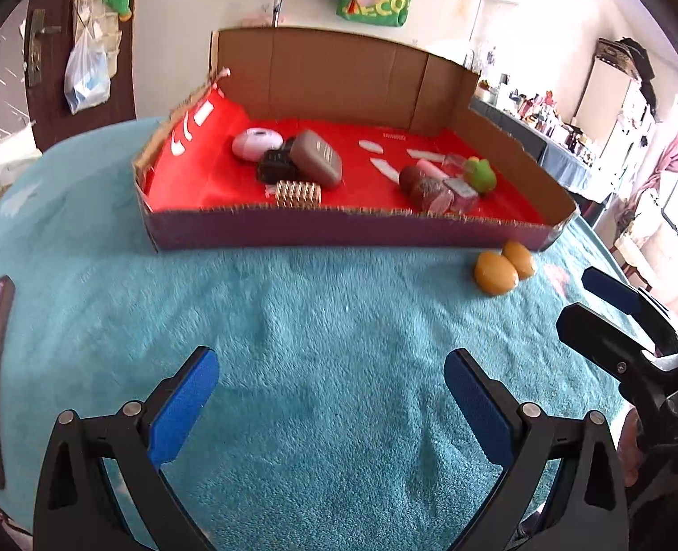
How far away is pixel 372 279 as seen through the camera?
17.4 centimetres

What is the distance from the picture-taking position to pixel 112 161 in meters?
0.22

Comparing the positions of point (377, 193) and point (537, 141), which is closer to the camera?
point (377, 193)

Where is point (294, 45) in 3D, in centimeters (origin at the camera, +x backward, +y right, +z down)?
(-25.3, -5.3, -29.0)

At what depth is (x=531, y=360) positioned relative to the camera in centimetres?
15.2

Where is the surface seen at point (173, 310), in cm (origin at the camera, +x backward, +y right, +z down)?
(-13.1, -9.1, 1.9)

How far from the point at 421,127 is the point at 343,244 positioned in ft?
1.02

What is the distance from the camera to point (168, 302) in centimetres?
13.3

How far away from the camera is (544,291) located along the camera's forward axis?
203mm

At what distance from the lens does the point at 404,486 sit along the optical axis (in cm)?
9.6

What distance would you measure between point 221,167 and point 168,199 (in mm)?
72

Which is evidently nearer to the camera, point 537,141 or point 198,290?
point 198,290

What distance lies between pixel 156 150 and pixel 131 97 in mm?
1424

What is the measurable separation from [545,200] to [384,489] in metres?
0.30

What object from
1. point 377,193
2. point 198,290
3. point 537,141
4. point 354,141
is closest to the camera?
point 198,290

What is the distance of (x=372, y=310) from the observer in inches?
6.22

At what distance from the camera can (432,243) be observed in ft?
0.65

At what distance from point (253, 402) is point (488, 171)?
31.8cm

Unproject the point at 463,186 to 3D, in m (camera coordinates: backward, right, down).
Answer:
(-0.243, 0.124, -0.088)

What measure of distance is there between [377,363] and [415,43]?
5.195 ft

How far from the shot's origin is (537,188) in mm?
237

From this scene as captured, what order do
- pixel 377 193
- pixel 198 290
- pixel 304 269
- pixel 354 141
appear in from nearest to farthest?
pixel 198 290
pixel 304 269
pixel 377 193
pixel 354 141

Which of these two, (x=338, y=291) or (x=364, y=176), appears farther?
(x=364, y=176)
